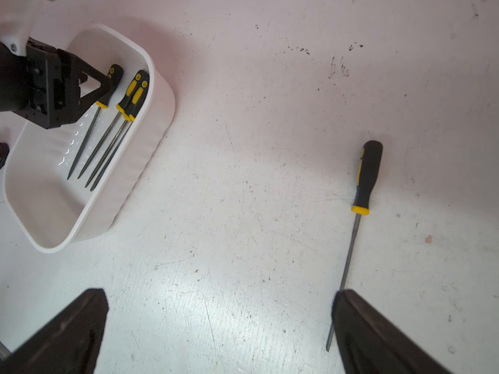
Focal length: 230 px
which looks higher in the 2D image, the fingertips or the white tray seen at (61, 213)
In the 2D image, the white tray seen at (61, 213) appears higher than the fingertips.
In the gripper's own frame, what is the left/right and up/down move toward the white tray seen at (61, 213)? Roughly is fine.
Move the gripper 9 inches to the left and 4 inches down.
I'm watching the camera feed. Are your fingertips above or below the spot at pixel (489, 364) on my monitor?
In the photo, the fingertips are above the spot at pixel (489, 364).
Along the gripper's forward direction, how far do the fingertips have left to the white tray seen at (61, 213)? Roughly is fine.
Around 8 inches to go.
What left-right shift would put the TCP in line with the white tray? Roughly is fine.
9 inches to the left, more or less.
